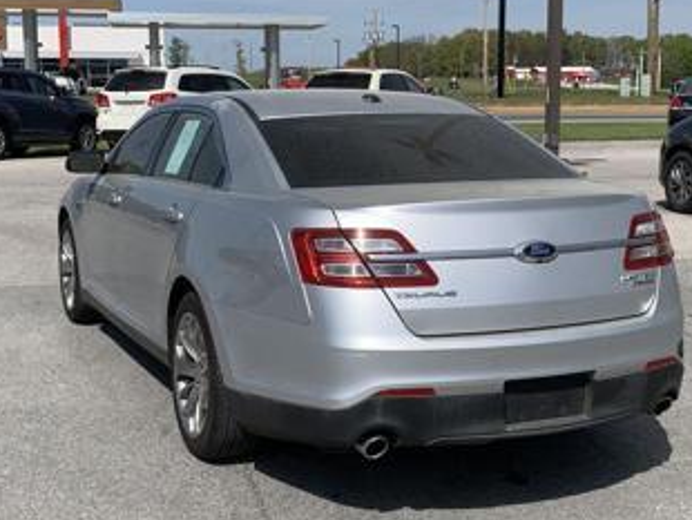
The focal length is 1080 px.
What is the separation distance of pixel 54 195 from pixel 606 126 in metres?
22.6

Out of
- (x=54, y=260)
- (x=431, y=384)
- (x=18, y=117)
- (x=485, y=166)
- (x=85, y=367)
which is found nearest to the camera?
(x=431, y=384)

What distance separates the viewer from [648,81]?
234 feet

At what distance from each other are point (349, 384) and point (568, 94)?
216 ft

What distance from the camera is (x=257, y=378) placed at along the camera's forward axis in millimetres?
3977

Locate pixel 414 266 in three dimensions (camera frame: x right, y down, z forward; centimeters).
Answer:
(24, 2, 372)

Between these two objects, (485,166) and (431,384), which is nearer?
(431,384)

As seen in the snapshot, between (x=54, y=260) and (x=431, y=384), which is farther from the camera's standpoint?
(x=54, y=260)

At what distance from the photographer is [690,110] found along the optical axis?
26.9 meters

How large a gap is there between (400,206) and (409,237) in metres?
0.13

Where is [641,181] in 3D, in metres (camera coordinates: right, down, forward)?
(4.32, -1.14, 15.72)

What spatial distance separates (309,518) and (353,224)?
1128 millimetres

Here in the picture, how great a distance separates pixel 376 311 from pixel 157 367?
2530mm

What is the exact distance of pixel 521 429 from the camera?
3.83m

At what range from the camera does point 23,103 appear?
20.6m

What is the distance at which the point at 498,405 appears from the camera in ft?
12.4

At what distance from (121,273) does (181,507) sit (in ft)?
6.14

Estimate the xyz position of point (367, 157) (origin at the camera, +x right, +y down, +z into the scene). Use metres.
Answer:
(0.09, -0.42, 4.44)

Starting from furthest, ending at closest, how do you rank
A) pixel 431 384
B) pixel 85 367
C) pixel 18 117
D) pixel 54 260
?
pixel 18 117, pixel 54 260, pixel 85 367, pixel 431 384

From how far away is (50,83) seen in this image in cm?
2137

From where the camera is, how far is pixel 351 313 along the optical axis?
3682 mm

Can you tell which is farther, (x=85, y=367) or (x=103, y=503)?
(x=85, y=367)

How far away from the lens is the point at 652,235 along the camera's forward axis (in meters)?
4.19
